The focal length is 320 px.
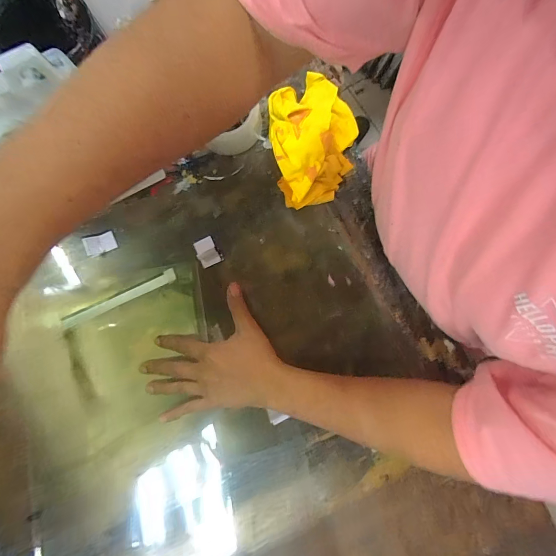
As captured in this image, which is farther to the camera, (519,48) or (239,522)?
(239,522)

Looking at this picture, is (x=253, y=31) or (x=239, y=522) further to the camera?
(x=239, y=522)

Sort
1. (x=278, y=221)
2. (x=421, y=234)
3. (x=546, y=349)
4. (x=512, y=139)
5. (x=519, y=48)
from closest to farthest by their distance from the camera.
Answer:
1. (x=519, y=48)
2. (x=512, y=139)
3. (x=546, y=349)
4. (x=421, y=234)
5. (x=278, y=221)

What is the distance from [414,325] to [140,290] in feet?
1.279

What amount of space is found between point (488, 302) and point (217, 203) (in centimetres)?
36.1

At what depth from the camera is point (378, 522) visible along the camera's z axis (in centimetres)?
42.8

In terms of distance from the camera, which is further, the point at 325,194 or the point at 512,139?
the point at 325,194

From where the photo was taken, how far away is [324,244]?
0.458 m

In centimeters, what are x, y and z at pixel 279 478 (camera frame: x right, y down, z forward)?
(0.4, 26.1, 43.7)

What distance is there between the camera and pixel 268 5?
0.662ft

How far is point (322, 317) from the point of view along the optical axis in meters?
0.464

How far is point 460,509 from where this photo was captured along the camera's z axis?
421 mm

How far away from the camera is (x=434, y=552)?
41.9 cm

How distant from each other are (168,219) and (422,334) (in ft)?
1.301

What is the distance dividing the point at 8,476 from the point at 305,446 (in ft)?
1.283

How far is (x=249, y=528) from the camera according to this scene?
0.433 meters

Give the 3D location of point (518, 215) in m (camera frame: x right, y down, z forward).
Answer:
(0.167, -0.044, 0.208)

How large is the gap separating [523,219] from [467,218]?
0.046 m

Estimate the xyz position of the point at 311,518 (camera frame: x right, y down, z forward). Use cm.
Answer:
(4.5, 31.0, 43.3)

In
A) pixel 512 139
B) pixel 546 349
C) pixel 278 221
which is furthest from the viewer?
pixel 278 221

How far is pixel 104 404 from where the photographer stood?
53.6 centimetres

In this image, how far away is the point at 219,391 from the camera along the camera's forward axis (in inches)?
15.94

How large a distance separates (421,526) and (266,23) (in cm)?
57.6
